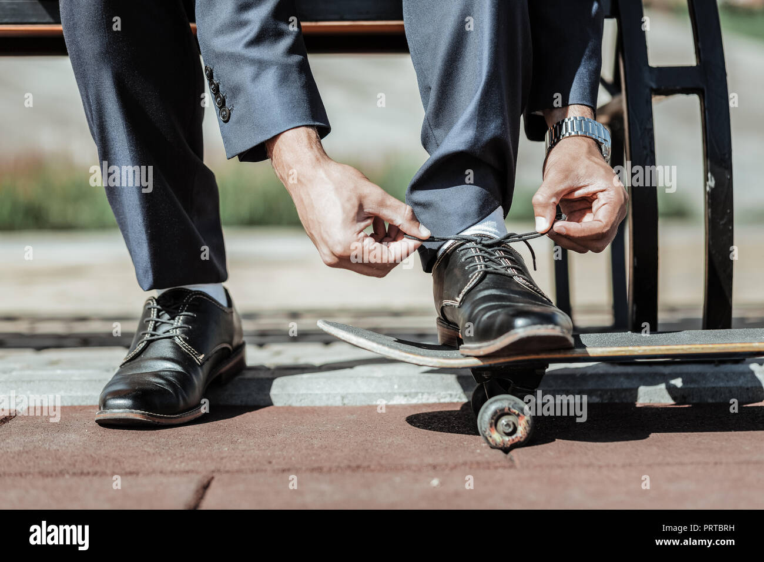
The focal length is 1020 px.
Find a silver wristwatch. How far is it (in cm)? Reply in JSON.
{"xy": [577, 131], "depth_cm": 118.9}
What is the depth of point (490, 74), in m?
1.14
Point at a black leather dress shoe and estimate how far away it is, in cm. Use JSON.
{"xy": [173, 360], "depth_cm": 124.8}
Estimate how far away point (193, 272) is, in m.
1.33
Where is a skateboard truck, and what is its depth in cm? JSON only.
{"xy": [505, 404], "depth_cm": 107.5}
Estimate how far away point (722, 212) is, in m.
1.32
